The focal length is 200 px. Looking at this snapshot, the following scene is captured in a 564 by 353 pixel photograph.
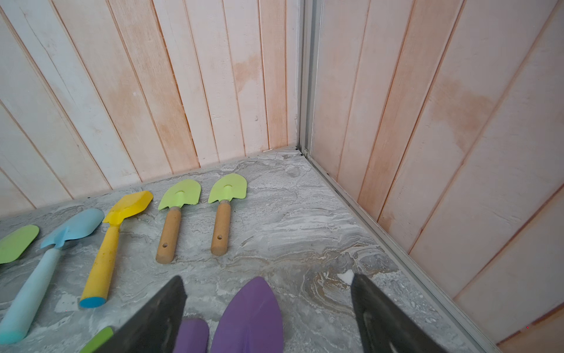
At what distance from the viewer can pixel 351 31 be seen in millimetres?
328

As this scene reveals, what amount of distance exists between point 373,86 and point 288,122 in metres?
0.220

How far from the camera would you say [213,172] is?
45.5cm

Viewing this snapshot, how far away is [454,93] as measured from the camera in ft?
0.719

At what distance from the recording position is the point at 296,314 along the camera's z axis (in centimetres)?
22.9

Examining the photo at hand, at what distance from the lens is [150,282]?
26.7 cm

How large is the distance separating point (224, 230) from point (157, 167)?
0.270 m

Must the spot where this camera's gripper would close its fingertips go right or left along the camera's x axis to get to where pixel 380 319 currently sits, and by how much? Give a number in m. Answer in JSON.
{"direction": "right", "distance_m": 0.037}

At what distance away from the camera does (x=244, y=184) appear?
400 mm

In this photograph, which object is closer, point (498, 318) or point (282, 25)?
point (498, 318)

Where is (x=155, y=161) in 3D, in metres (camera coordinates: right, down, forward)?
(-0.263, -0.026, 0.452)

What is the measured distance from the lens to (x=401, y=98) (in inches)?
10.86

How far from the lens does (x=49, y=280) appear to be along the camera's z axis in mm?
265

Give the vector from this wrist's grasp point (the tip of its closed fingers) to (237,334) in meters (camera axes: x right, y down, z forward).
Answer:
(-0.035, 0.102, 0.106)

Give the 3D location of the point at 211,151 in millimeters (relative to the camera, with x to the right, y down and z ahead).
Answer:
(-144, -50, 478)

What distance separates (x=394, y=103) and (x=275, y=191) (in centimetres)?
23.8

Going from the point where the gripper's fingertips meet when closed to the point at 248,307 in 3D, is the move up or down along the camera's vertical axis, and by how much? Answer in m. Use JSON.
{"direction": "down", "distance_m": 0.088}

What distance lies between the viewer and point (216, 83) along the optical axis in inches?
16.05

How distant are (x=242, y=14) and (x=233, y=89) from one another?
0.124 meters

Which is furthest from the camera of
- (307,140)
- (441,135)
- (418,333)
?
(307,140)

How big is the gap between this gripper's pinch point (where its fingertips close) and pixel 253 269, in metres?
0.193

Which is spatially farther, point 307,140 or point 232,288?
point 307,140

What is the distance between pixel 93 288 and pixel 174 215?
0.122 meters

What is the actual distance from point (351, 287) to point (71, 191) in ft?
1.897

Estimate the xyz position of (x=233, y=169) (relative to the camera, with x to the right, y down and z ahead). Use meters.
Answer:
(-0.085, -0.009, 0.456)

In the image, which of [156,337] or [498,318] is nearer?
[156,337]

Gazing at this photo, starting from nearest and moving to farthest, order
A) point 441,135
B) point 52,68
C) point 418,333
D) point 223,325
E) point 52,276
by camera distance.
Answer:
1. point 418,333
2. point 223,325
3. point 441,135
4. point 52,276
5. point 52,68
